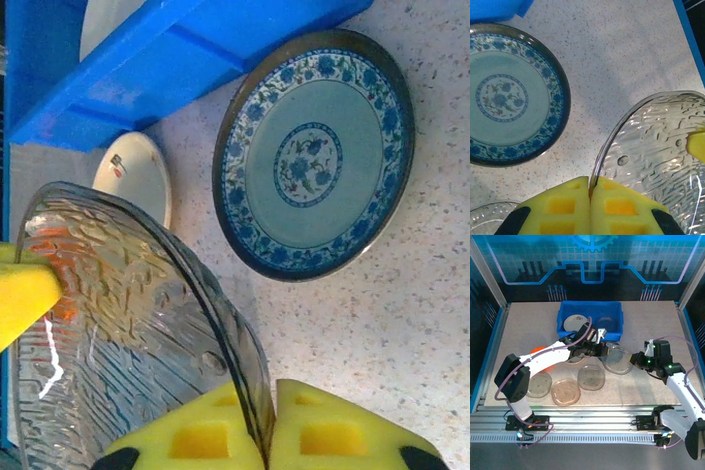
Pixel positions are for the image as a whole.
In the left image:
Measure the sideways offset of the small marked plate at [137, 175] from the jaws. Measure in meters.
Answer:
0.127 metres to the left.
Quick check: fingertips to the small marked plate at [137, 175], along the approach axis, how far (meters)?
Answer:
0.323 metres.
